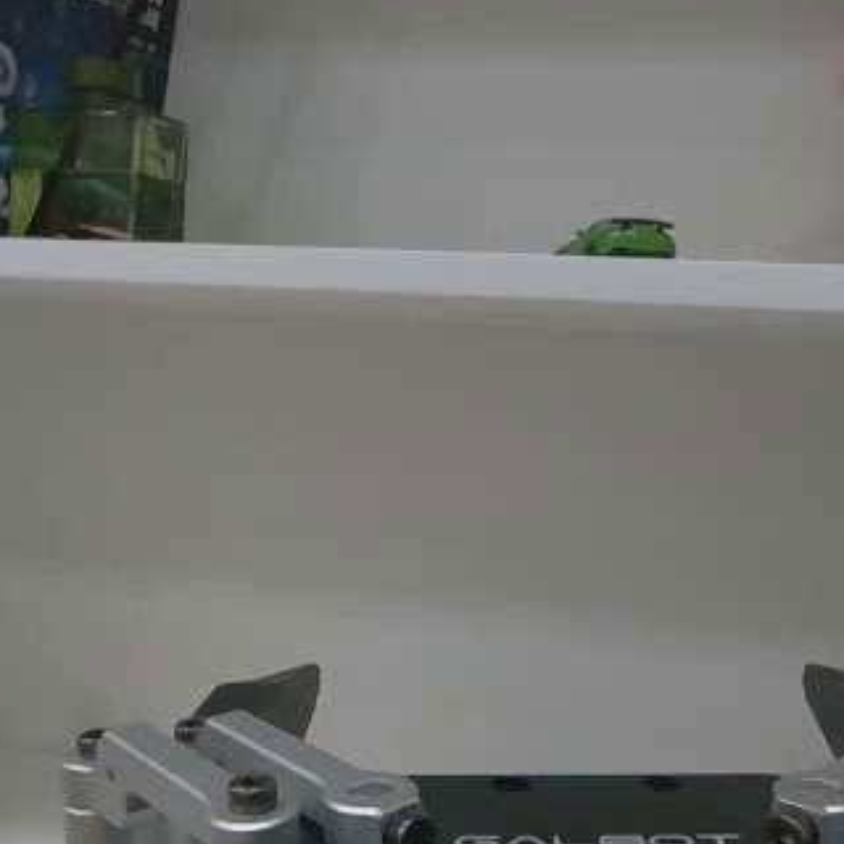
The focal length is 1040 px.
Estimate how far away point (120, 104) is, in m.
0.593
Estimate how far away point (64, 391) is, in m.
0.737
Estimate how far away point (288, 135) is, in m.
0.693
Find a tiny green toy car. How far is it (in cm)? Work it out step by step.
Position in the image: (626, 236)
Opposite edges: (576, 238), (673, 238)
Size in the image = 673 - 576 = 97 px
True size: about 4.5 cm
Depth = focal length * true size / size in the image = 1040 * 4.5 / 97 = 48.2 cm
